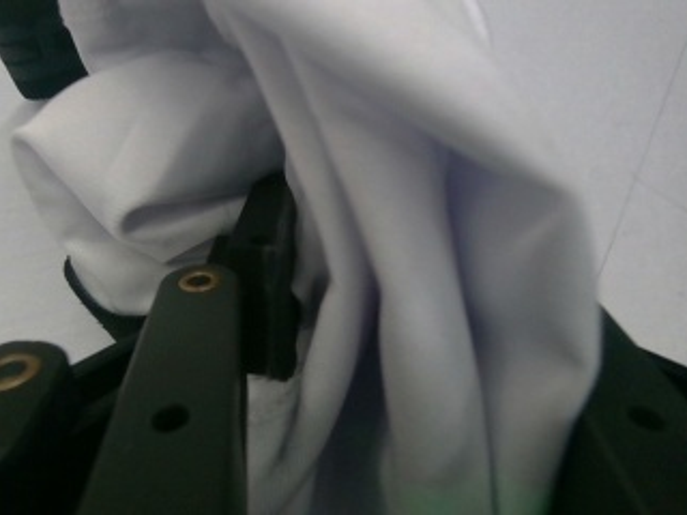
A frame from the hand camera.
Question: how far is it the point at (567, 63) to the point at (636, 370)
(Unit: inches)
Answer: The distance is about 6.8 in.

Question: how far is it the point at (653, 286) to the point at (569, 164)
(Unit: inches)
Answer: The distance is about 2.0 in.

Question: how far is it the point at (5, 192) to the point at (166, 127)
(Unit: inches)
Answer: The distance is about 3.4 in.

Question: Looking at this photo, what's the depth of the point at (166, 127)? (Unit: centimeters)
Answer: It's 7.6 cm away.

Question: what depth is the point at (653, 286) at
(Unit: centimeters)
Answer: The depth is 16.9 cm.

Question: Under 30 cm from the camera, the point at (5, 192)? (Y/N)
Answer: Y

